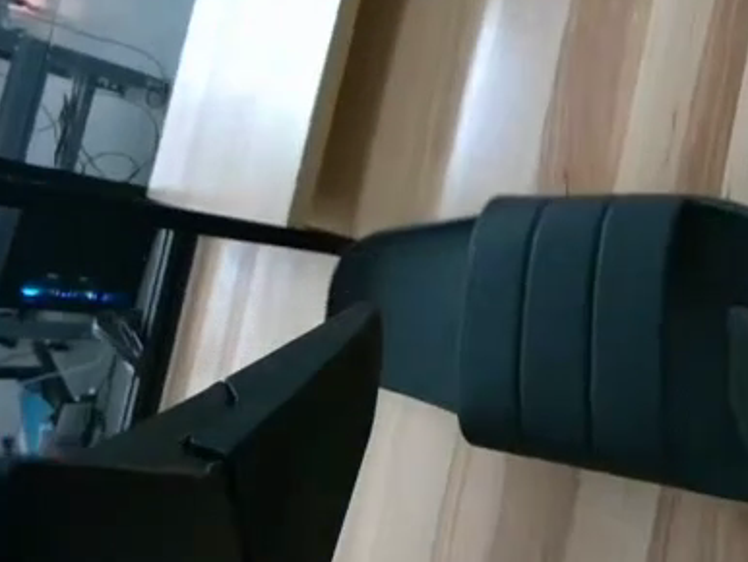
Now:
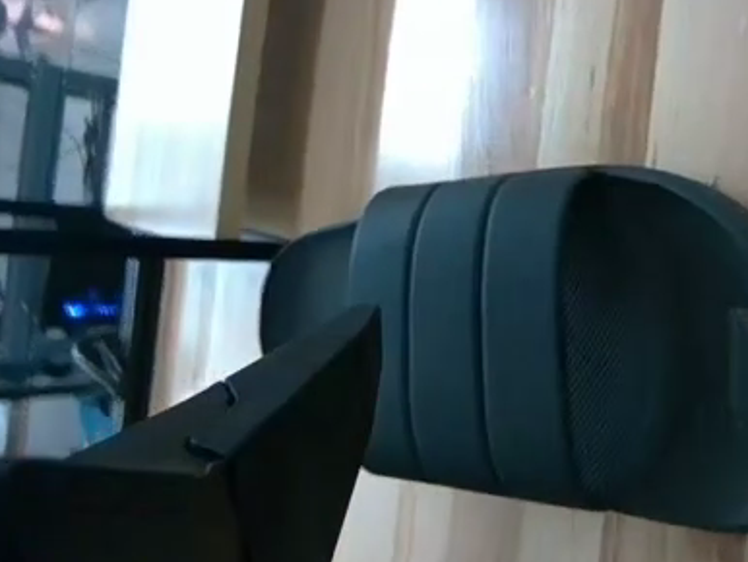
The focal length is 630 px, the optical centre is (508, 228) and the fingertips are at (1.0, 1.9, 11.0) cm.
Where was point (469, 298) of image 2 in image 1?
[582, 296]
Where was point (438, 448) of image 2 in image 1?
[543, 424]
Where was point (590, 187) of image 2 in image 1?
[686, 214]
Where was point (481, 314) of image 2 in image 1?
[591, 311]
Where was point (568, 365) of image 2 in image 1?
[668, 358]
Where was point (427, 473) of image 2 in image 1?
[527, 447]
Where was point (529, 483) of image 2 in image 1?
[622, 459]
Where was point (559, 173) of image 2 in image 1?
[658, 200]
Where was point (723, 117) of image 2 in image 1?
out of view
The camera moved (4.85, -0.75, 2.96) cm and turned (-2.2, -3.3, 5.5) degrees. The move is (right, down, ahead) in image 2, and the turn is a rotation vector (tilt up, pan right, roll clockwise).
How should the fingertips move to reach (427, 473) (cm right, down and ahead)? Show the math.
Match in image 1: (527, 447)
Lens distortion: small
With the camera's turn undone = (527, 447) rotated by (2.2, 3.3, -5.5) degrees = (583, 417)
Disparity in x = 583 - 427 = 156 px
Pixels from centre = 583 - 508 = 75 px
Depth = (focal length · move right - pixels from centre · move ahead) / disparity = (630 · 4.85 - 75 · 2.96) / 156 = (3055.5 - 222) / 156 = 2833.5 / 156 = 18.2 cm
Right of the camera = (x - centre x) · depth / focal length = (427 - 508) · 18.2 / 630 = -2.3 cm
Down from the camera = (y - centre y) · depth / focal length = (473 - 228) · 18.2 / 630 = 7.1 cm
Offset = (right, down, depth) - fingertips = (-2.3, 7.1, 18.2) - (1.0, 1.9, 11.0) = (-3.3, 5.2, 7.2) cm
Between the fingers? no
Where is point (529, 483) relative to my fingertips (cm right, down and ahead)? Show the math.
Match in image 1: (622, 459)
Lens distortion: small
With the camera's turn undone = (622, 459) rotated by (2.2, 3.3, -5.5) degrees = (679, 421)
Disparity in x = 679 - 529 = 150 px
Pixels from centre = 679 - 508 = 171 px
Depth = (focal length · move right - pixels from centre · move ahead) / disparity = (630 · 4.85 - 171 · 2.96) / 150 = (3055.5 - 506.16) / 150 = 2549.34 / 150 = 17.0 cm
Right of the camera = (x - centre x) · depth / focal length = (529 - 508) · 17.0 / 630 = 0.6 cm
Down from the camera = (y - centre y) · depth / focal length = (483 - 228) · 17.0 / 630 = 6.9 cm
Offset = (right, down, depth) - fingertips = (0.6, 6.9, 17.0) - (1.0, 1.9, 11.0) = (-0.4, 5.0, 6.0) cm
Between the fingers? no
